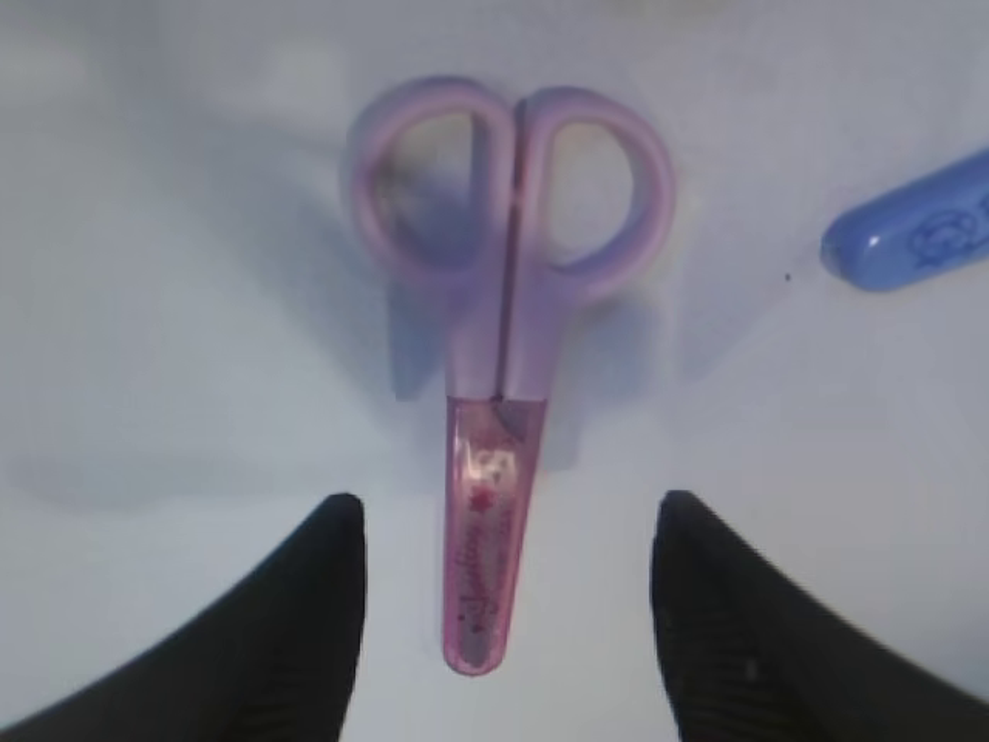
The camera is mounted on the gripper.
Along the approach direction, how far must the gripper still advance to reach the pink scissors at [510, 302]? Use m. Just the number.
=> 0.030
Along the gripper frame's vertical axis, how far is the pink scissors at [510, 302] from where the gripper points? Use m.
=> 0.035 up
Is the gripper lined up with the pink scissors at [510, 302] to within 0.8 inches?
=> no
